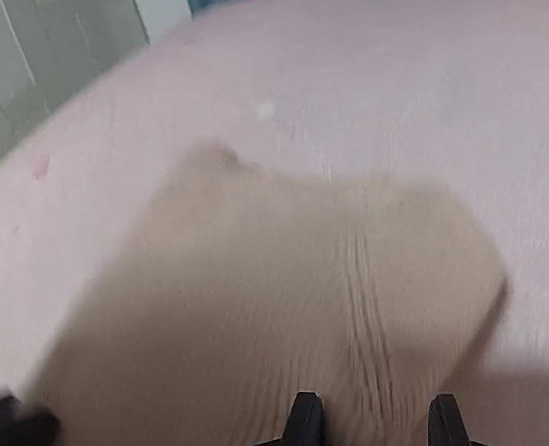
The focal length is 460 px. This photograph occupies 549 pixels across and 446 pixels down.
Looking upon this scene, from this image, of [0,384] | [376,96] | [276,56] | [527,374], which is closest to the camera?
[527,374]

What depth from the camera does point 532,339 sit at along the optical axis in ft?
0.602

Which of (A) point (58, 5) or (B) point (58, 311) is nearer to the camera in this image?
(B) point (58, 311)

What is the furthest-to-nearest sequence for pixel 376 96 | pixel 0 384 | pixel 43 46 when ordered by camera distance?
pixel 43 46, pixel 376 96, pixel 0 384

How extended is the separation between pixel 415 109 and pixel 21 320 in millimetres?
385

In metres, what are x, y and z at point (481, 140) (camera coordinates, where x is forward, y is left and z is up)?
(0.331, -0.155, 0.067)

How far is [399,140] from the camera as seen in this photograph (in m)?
0.361

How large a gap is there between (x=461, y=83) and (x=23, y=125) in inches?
75.72

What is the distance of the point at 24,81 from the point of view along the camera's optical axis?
5.925 feet

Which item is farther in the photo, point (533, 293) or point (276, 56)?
point (276, 56)

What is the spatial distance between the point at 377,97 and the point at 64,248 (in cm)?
33.0

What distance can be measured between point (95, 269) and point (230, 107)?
0.885 ft

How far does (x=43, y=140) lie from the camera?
81.2 centimetres

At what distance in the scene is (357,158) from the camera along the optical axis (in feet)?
1.163

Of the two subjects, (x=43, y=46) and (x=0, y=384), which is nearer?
(x=0, y=384)

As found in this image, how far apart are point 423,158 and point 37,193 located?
49.3cm

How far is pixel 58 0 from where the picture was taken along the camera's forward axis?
75.97 inches

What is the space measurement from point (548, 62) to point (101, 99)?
78.9 centimetres

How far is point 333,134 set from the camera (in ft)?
1.313

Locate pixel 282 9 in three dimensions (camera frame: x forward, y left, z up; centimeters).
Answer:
(103.1, 0.5, 50.8)

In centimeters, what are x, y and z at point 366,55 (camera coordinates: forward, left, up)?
(56.8, -10.9, 21.9)

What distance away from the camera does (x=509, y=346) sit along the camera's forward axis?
18.6 cm

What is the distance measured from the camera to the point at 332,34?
2.307 feet
